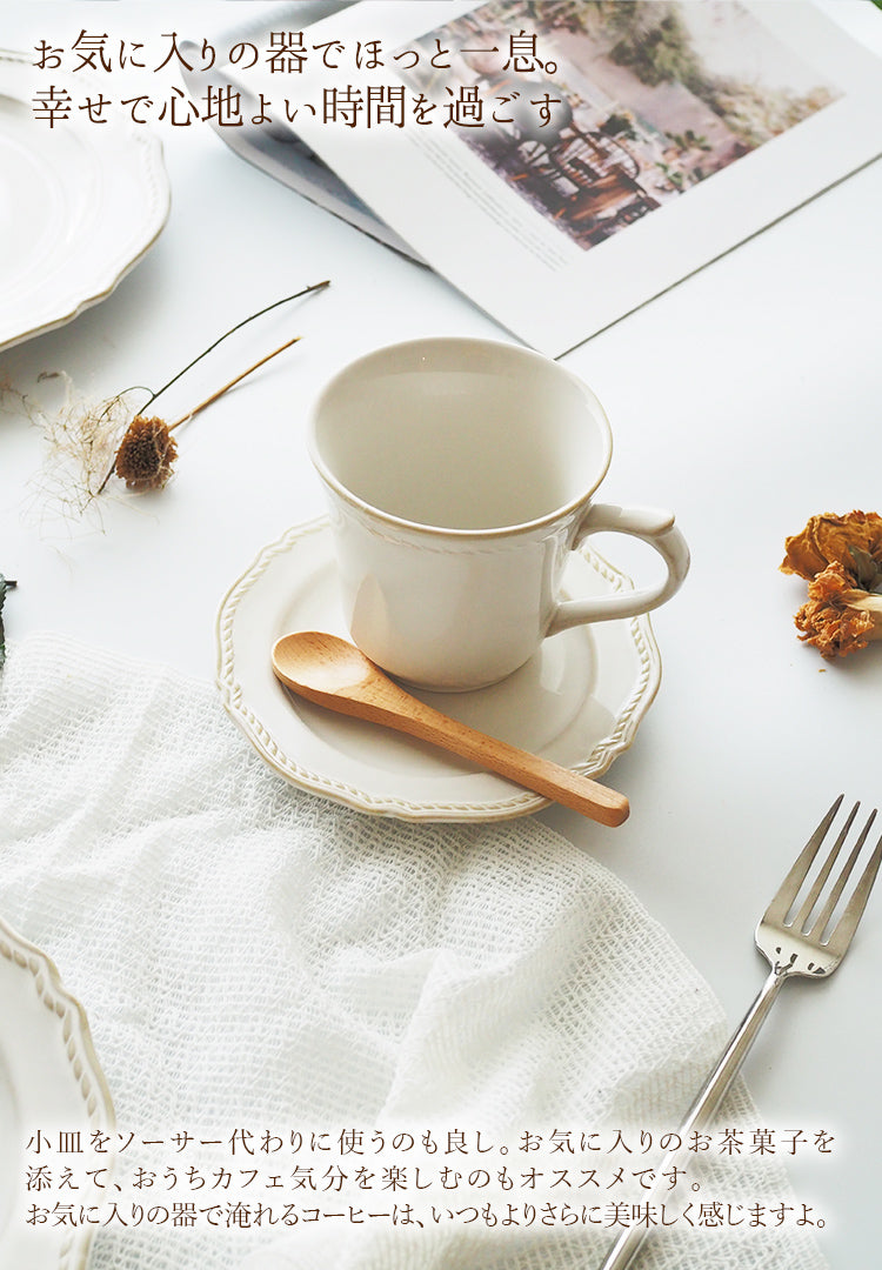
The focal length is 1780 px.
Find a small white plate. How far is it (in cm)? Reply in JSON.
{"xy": [408, 771], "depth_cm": 54.3}
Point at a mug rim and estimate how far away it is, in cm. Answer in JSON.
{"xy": [441, 528], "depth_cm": 53.9}
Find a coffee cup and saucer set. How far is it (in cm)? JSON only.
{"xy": [454, 582], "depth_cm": 52.4}
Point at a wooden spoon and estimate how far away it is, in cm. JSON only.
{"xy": [420, 720], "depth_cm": 54.6}
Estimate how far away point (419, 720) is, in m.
0.546
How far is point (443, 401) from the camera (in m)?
0.572
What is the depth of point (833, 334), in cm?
73.3
